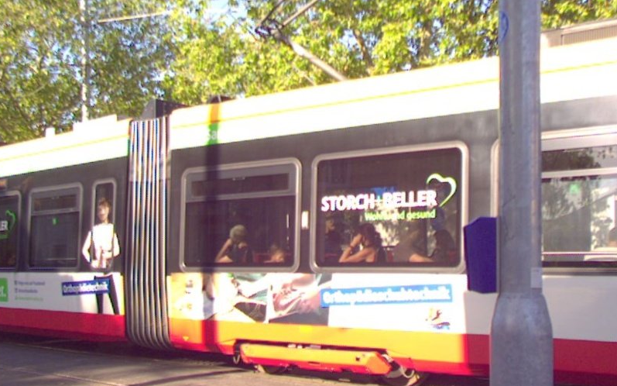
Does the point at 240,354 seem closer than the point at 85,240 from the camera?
Yes

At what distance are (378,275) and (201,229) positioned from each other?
2686 mm

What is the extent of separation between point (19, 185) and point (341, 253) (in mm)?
5738

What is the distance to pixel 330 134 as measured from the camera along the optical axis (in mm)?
8529

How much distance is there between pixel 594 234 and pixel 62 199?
7.67 m

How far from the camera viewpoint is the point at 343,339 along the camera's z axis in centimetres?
818

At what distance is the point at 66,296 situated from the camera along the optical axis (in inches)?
444

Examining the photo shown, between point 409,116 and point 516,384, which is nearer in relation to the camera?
point 409,116

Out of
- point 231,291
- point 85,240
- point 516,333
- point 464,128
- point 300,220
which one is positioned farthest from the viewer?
point 85,240

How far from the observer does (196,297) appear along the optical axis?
9578 millimetres

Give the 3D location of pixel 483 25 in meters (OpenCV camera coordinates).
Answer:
(0.42, -0.38, 1.87)

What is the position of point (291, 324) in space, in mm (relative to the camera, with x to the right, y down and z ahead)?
(-189, 1432, 8578)

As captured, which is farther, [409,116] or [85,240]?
[85,240]

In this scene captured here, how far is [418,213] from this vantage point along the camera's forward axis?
25.3 ft

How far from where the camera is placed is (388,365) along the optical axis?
777 cm

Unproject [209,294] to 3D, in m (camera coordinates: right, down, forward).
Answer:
(-1.19, 1.19, 9.28)

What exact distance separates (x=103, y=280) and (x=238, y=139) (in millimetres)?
3046

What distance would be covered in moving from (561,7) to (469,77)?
5.69 m

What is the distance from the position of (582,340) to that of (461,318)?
3.83 ft

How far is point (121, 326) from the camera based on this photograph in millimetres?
10379

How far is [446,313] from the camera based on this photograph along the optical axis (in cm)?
749

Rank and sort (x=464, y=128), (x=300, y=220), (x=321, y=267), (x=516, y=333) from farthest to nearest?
(x=300, y=220) > (x=321, y=267) > (x=464, y=128) > (x=516, y=333)

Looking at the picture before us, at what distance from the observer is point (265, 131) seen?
9.00 metres
